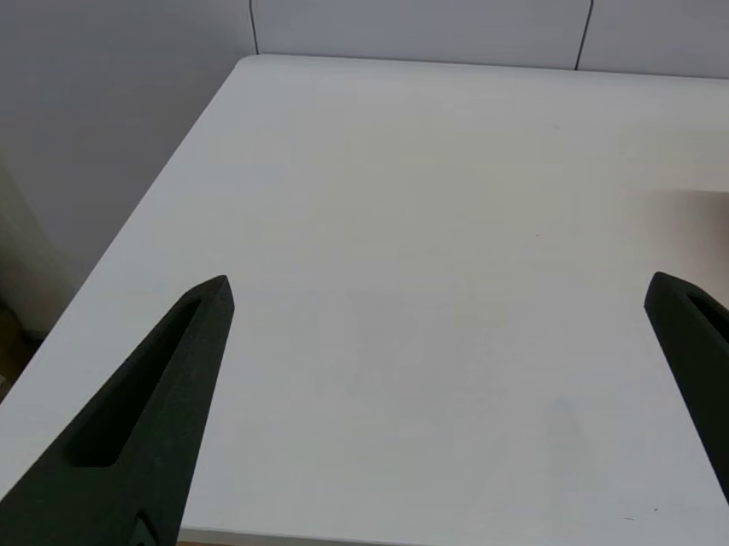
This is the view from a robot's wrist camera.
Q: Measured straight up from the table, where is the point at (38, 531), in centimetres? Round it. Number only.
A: 21
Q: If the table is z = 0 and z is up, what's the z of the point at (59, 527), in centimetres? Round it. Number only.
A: 21
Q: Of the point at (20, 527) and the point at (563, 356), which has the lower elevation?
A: point at (563, 356)
